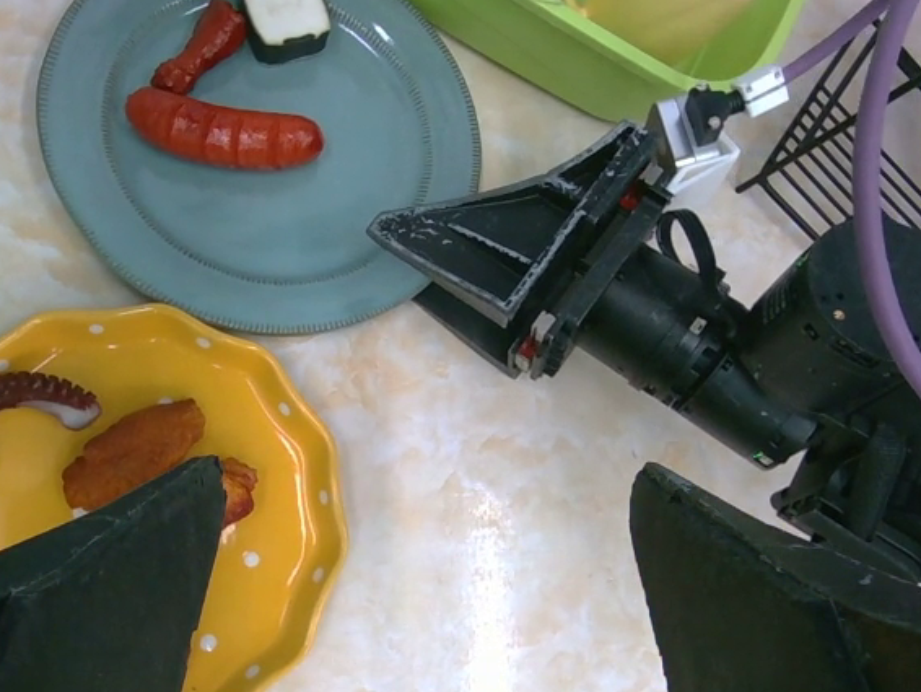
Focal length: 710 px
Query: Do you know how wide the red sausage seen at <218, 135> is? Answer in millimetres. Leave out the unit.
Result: 27
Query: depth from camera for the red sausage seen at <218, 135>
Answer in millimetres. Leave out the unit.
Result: 334
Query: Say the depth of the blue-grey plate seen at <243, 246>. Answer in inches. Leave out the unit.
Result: 14
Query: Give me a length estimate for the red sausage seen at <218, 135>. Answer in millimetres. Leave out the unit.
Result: 92
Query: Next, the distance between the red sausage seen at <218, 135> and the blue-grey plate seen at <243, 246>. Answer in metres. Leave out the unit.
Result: 0.05
